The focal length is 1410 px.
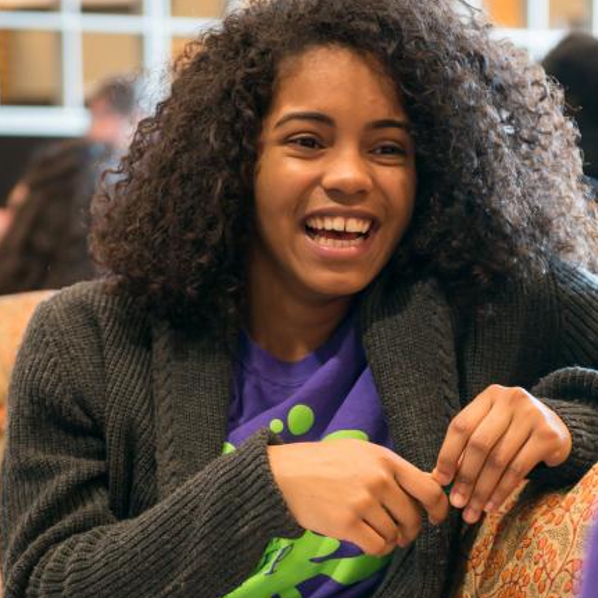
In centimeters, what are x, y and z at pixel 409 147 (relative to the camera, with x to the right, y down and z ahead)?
(13, -17, 162)

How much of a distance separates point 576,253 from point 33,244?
1808mm

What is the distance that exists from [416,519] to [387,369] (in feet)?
0.85

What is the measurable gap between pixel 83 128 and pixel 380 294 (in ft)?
16.9

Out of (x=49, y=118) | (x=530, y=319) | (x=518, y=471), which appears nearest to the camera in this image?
(x=518, y=471)

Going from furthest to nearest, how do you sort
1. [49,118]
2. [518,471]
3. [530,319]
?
[49,118]
[530,319]
[518,471]

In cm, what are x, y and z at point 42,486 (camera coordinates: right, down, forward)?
(-27, 20, 148)

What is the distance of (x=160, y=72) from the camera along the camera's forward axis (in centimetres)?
190

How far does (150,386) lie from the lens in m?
1.56

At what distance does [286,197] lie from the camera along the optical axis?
1.60 meters

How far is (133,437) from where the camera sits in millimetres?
1536

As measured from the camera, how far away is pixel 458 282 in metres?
1.63

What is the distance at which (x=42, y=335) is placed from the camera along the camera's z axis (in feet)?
5.13

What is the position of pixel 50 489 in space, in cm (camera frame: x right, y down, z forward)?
(-26, 20, 146)

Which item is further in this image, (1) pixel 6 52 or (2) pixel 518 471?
(1) pixel 6 52

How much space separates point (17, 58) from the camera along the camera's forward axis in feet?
21.8

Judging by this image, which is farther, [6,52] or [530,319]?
[6,52]

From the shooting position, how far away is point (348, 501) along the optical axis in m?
1.28

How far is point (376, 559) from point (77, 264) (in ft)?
5.91

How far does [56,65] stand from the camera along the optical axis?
668cm

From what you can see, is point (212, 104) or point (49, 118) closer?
point (212, 104)

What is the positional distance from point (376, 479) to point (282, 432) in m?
0.27

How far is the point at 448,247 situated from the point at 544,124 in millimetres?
255
